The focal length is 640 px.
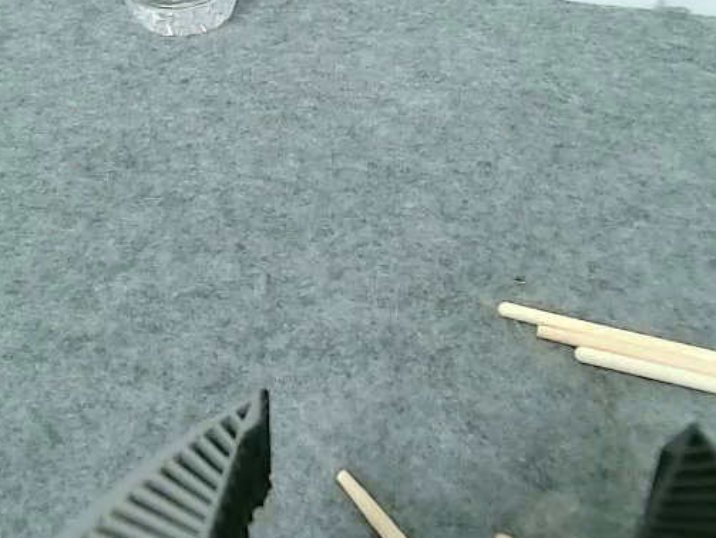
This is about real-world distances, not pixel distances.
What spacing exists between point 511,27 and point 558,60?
3.1 centimetres

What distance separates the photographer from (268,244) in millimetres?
228

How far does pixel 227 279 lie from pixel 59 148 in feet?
0.32

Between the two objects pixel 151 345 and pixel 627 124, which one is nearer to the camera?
pixel 151 345

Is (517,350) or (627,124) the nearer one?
(517,350)

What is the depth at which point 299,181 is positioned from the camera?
0.25 metres

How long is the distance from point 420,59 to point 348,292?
136 millimetres

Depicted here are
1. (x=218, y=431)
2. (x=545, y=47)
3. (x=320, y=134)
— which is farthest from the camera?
(x=545, y=47)

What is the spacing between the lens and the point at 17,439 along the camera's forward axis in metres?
0.18

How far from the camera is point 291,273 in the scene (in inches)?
8.67

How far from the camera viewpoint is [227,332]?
0.676ft

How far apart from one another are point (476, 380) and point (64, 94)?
0.21 m

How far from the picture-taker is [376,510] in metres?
0.17

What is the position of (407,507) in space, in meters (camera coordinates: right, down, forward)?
(0.014, 0.066, 0.177)

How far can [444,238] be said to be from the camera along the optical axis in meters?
0.23

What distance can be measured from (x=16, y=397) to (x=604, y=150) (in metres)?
0.23

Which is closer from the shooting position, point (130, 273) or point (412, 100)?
point (130, 273)

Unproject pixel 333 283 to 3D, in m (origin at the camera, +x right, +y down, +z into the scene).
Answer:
(-0.008, 0.005, 0.219)

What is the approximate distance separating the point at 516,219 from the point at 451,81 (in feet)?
0.27

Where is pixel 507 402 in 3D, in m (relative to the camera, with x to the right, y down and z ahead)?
(0.045, 0.040, 0.196)

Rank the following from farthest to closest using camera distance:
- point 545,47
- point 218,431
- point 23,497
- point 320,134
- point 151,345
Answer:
1. point 545,47
2. point 320,134
3. point 151,345
4. point 23,497
5. point 218,431

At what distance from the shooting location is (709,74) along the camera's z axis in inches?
11.76

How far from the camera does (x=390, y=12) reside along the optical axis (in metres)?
0.32
